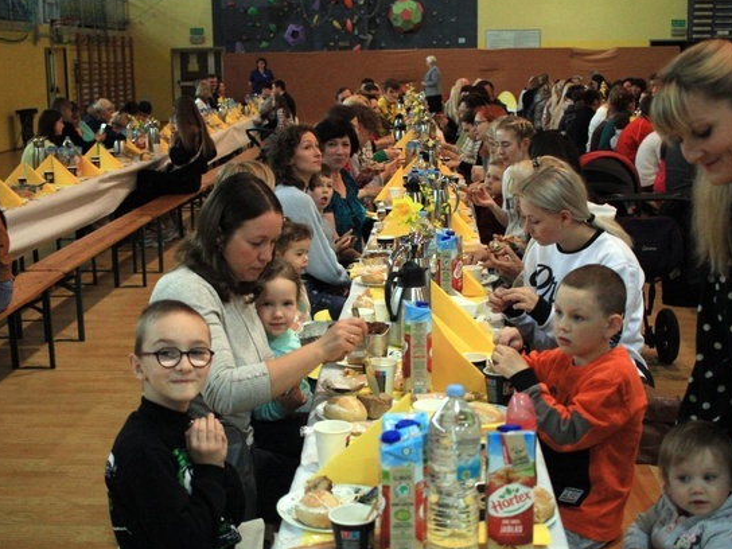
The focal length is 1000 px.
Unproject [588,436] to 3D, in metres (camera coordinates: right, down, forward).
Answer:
(0.56, 0.41, 2.51)

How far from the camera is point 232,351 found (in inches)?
112

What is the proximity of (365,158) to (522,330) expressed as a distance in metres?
5.31

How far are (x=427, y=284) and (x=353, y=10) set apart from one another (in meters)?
20.9

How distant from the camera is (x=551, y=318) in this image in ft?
11.6

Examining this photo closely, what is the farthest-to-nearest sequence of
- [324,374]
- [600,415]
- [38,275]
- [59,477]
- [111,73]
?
[111,73]
[38,275]
[59,477]
[324,374]
[600,415]

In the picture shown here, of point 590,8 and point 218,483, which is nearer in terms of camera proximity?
point 218,483

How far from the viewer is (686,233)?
5.77 m

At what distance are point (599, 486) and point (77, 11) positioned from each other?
65.3ft

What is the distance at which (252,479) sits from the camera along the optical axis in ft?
8.95

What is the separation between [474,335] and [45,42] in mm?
18062

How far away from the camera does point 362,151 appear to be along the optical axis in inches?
353

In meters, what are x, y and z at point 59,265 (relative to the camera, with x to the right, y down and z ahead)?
(-1.91, -0.05, 6.21)

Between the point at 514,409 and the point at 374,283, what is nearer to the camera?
the point at 514,409

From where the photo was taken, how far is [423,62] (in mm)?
22169

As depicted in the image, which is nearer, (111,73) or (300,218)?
(300,218)

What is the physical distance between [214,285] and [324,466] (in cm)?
77

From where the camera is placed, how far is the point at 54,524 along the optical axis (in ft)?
12.7

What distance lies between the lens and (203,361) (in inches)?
85.1

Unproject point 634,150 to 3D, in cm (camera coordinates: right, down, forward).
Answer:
(229, -106, 859)

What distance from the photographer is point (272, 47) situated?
23.4 m

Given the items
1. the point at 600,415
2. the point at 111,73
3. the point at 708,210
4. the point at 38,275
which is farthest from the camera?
the point at 111,73

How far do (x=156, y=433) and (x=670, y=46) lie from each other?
882 inches
